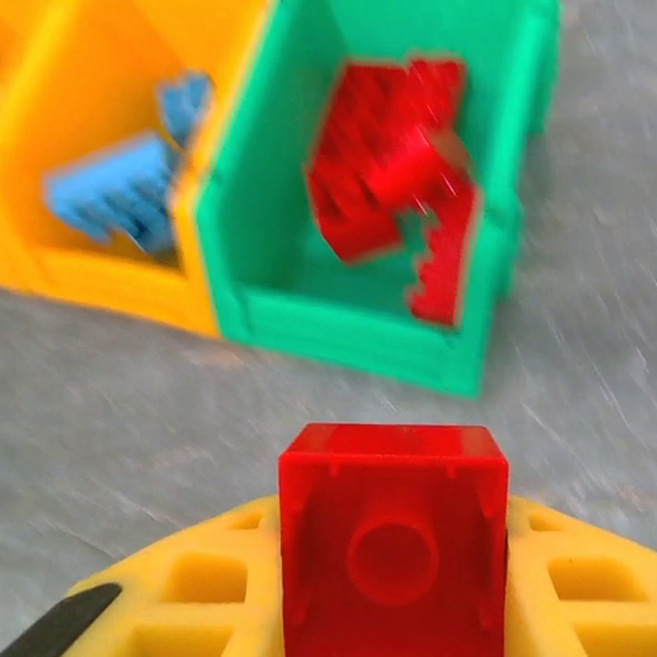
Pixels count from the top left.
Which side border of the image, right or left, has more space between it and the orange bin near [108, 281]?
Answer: right
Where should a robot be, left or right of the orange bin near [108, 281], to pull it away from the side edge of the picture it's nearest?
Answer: right
